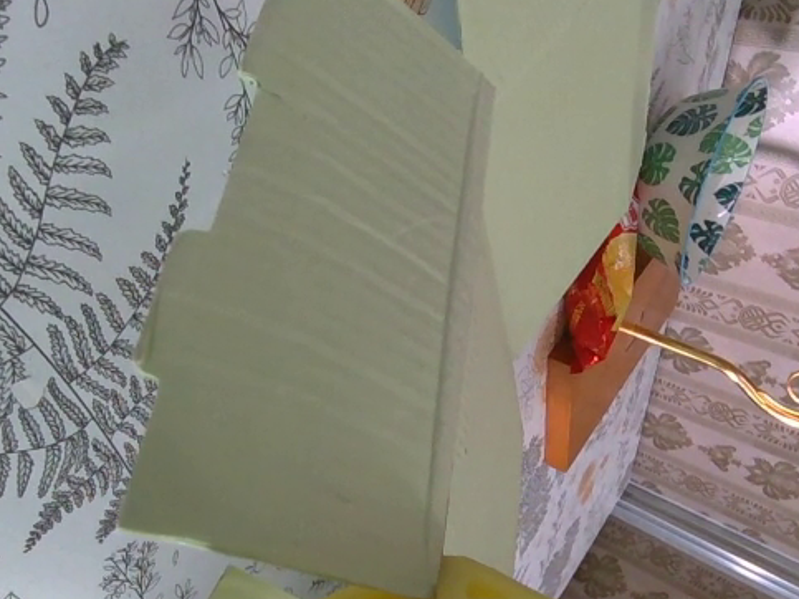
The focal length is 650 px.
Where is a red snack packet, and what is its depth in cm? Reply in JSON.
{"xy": [599, 297], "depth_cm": 36.0}
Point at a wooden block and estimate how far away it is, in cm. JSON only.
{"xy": [579, 397], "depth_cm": 43.4}
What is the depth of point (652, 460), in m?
0.852
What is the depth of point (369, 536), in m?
0.083
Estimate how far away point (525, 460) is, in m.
0.448
